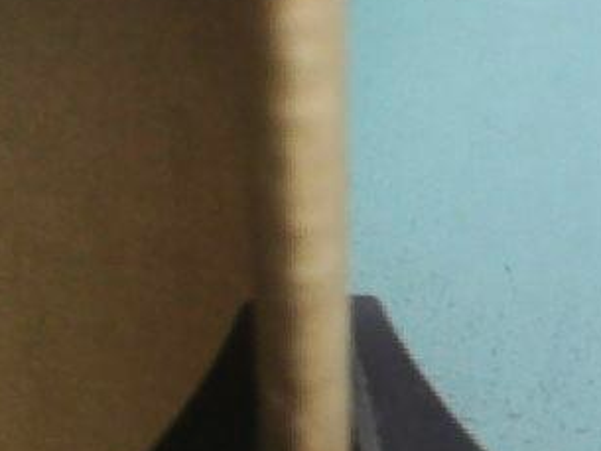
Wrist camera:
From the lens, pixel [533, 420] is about 45.0 cm away.
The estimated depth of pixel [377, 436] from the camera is 8.9 cm.
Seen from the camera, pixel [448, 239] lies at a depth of 49.0 cm.
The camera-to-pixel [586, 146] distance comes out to 51.6 cm.
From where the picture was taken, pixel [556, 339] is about 46.7 cm away.
